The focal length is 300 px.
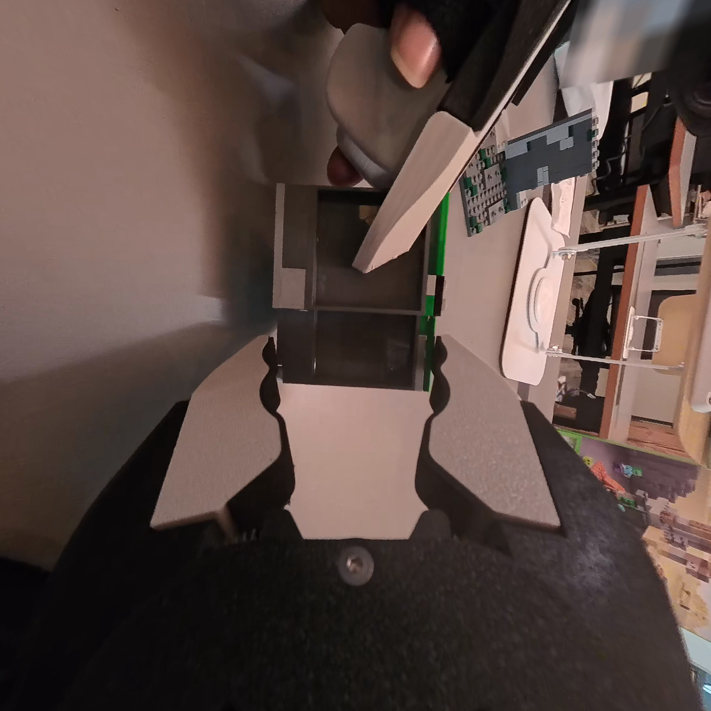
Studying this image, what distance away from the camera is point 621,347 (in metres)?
1.272

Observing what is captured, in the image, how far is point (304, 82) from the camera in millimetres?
154

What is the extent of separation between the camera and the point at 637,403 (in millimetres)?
2804

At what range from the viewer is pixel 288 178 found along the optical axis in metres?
0.154

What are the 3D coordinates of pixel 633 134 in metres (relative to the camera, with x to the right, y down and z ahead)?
(1.339, -1.061, 1.435)

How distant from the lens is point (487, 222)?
0.288m

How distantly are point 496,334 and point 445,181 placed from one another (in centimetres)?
28.0

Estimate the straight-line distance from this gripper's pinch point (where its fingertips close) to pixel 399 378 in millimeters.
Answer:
31

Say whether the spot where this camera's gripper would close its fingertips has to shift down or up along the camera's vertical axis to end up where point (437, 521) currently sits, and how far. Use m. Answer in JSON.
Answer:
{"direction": "down", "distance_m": 0.041}

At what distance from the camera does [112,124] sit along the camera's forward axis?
107 millimetres

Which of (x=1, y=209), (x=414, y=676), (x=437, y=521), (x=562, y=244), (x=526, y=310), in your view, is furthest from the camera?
(x=562, y=244)

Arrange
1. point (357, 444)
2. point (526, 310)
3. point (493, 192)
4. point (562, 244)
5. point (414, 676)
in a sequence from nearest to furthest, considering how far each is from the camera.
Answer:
1. point (414, 676)
2. point (357, 444)
3. point (493, 192)
4. point (526, 310)
5. point (562, 244)

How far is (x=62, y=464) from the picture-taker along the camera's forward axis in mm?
109

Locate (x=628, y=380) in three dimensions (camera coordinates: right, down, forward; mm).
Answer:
(1333, 124, 1458)

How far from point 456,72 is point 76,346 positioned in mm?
157

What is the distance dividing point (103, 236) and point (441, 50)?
12.8 cm

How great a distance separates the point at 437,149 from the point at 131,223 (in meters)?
0.114

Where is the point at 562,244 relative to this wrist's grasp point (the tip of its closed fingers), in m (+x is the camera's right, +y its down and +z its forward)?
(0.316, -0.160, 0.310)

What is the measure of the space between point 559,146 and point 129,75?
31.5 centimetres

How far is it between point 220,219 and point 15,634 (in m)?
0.161

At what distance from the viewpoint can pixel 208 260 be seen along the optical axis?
5.27 inches

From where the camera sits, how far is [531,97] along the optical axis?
0.331m

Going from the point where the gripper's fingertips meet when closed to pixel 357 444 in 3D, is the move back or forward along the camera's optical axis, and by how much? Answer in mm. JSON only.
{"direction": "forward", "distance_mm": 67}

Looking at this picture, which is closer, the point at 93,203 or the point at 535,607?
the point at 535,607

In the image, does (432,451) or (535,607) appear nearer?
(535,607)

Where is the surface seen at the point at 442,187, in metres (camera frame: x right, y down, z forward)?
(0.029, -0.056, 0.100)

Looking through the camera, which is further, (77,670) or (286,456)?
(286,456)
